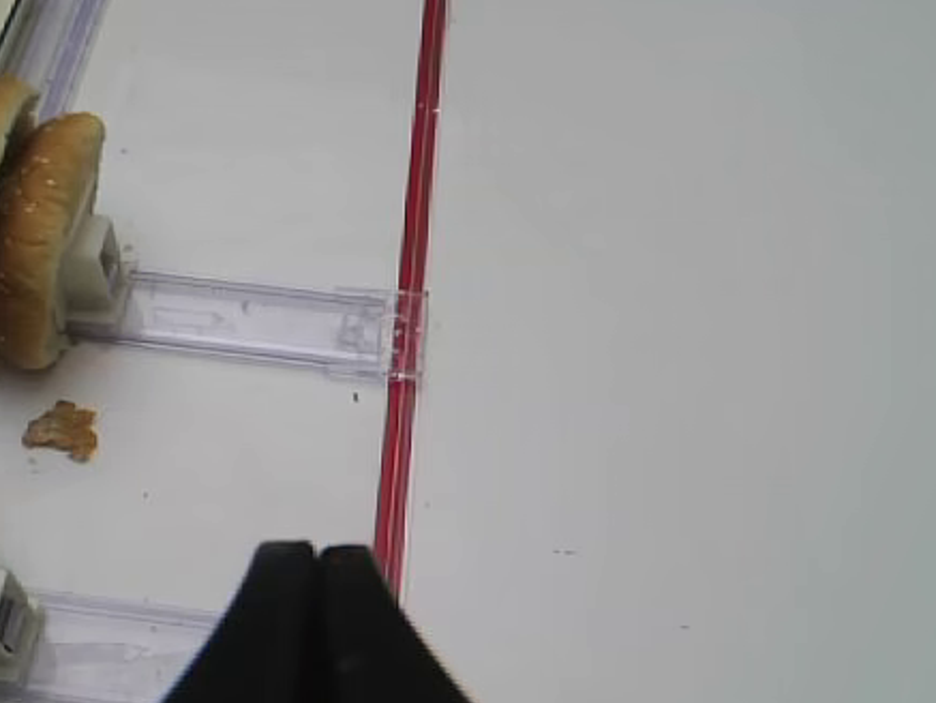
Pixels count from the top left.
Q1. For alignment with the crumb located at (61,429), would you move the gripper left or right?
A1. left

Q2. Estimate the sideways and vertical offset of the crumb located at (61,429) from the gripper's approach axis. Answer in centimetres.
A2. left 7.3 cm / down 6.7 cm

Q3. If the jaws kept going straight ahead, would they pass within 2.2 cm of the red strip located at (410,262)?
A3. no

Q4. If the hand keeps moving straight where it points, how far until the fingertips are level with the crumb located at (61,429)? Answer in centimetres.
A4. about 16.6 cm

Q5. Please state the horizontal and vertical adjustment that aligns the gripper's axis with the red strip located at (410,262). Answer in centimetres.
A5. right 3.2 cm / down 3.5 cm

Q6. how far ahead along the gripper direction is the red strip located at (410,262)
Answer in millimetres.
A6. about 220 mm

